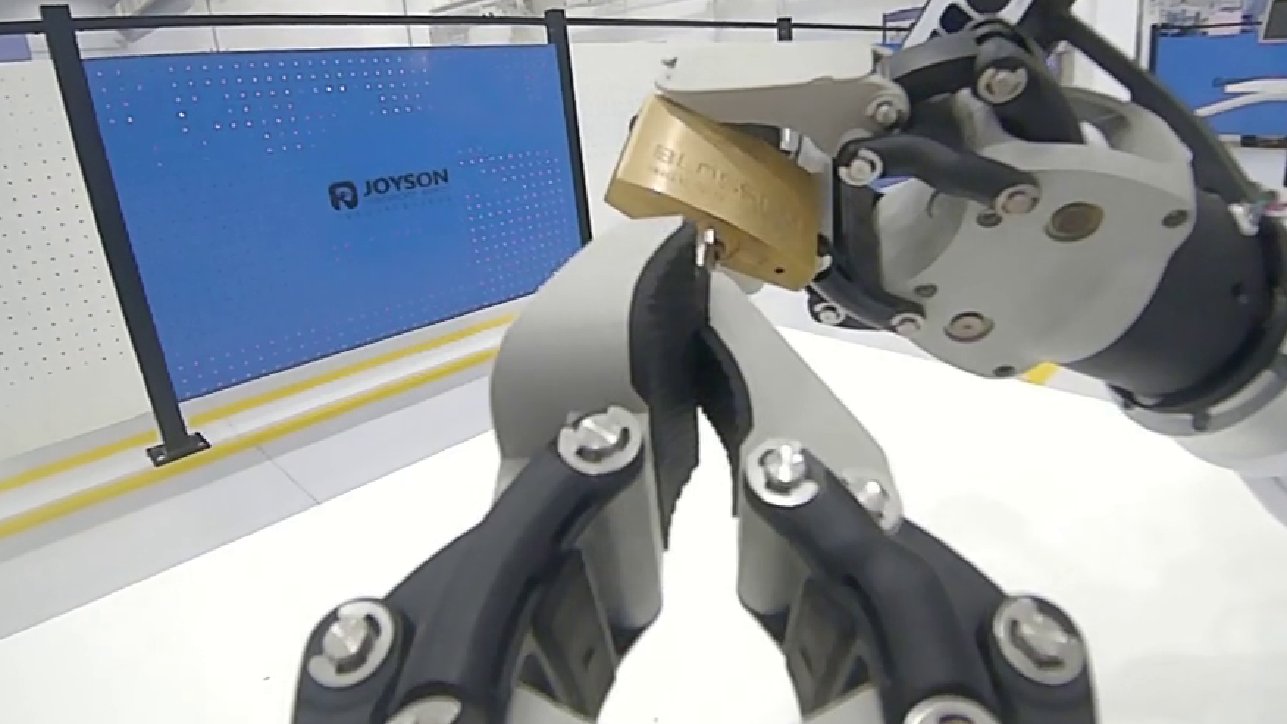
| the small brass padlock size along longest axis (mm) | 50 |
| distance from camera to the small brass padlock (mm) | 158 |
